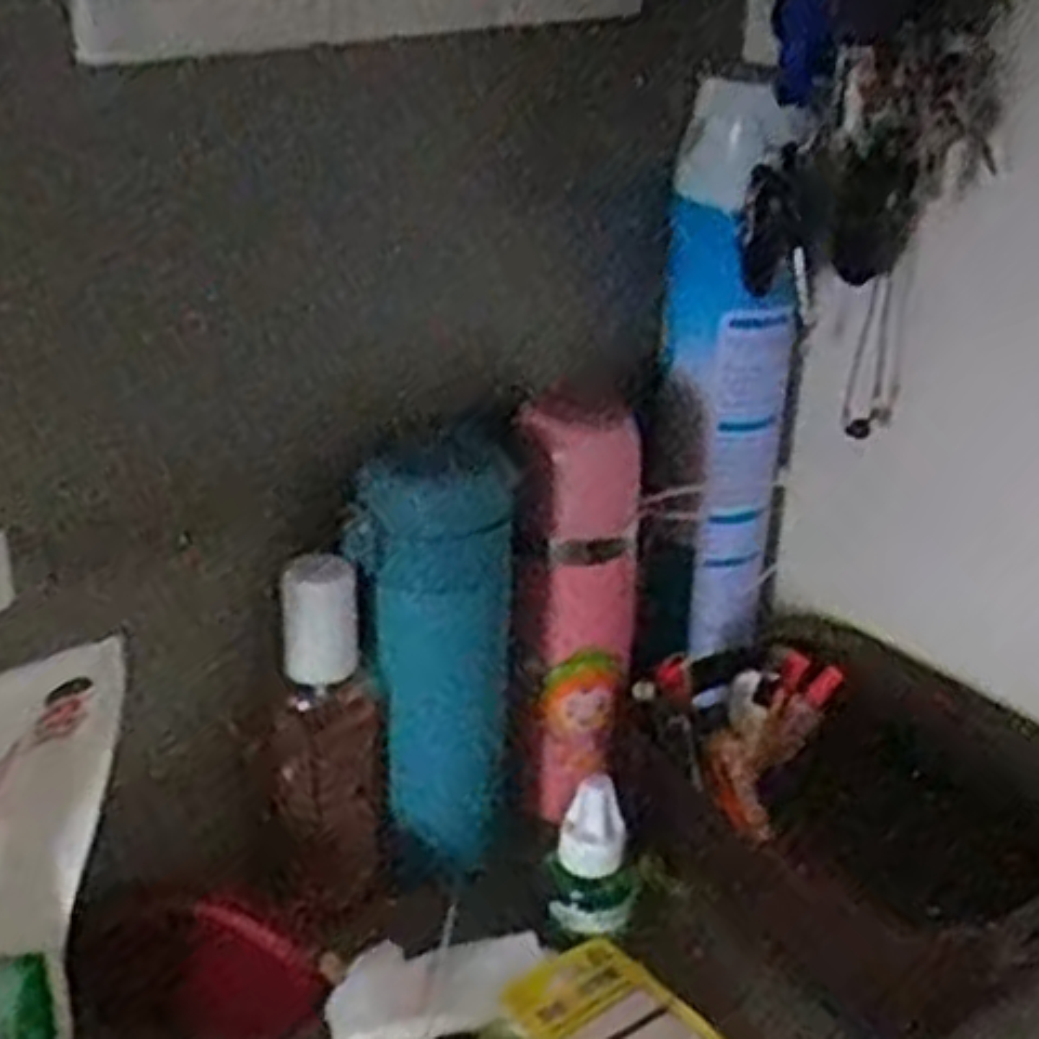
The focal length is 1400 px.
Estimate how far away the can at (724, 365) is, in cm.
66.3
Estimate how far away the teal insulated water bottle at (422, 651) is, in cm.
58.7
